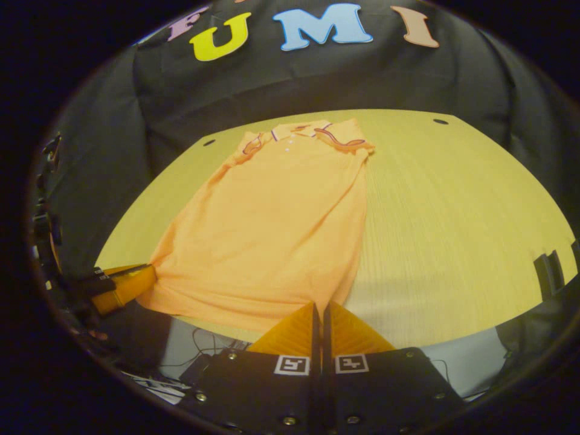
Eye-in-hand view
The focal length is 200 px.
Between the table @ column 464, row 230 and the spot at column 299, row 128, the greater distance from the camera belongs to the spot at column 299, row 128.
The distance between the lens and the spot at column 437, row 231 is 175 mm.
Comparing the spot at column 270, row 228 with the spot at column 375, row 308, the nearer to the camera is the spot at column 375, row 308.
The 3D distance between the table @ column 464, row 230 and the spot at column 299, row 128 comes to 469 mm.
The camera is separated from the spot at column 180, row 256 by 243 mm.
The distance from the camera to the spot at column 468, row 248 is 145 mm.
